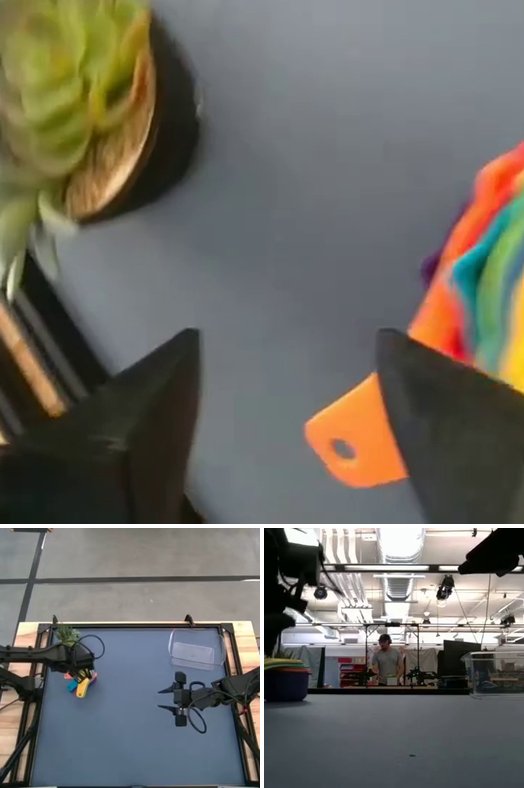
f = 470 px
- Ranking pixel (246, 373) and pixel (483, 417) by distance from the camera, which comes out farther?
- pixel (246, 373)
- When you look at this photo, can you tell me which of the two, pixel (497, 428) or pixel (48, 297), is positioned farther away from the camera that took it?
- pixel (48, 297)
- ok so pixel (162, 374) and pixel (308, 188), which one is further away from the camera in this shot
- pixel (308, 188)
- Say the depth of pixel (99, 329). Say it as you would aloud.
- twenty-five centimetres
- Find the distance between pixel (308, 188) and pixel (162, 374). Say it as you would aloud.
- fourteen centimetres
- So how far is pixel (99, 329) from pixel (246, 373)? Say it as you would aloud.
- nine centimetres
- From pixel (48, 297), how far is pixel (483, 417)? Say it as you would aloud.
- twenty-four centimetres
